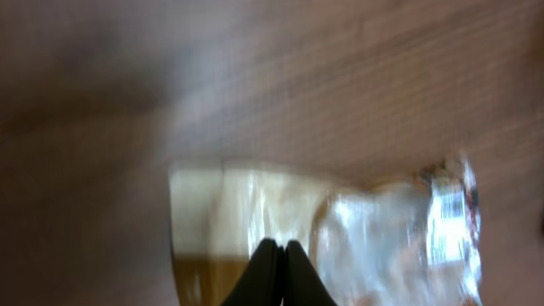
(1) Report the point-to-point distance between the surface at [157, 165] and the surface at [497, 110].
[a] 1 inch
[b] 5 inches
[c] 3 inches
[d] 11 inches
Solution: [d]
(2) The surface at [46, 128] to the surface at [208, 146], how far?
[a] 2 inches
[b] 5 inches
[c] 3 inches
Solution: [c]
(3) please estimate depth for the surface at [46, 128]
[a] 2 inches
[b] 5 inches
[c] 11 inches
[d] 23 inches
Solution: [b]
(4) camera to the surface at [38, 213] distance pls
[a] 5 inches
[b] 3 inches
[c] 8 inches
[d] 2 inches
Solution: [a]
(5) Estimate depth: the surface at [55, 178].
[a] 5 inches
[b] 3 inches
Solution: [a]
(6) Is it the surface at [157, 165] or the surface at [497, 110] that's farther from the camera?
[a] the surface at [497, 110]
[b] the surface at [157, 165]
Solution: [a]
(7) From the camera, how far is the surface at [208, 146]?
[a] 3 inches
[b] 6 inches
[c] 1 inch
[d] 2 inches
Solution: [b]
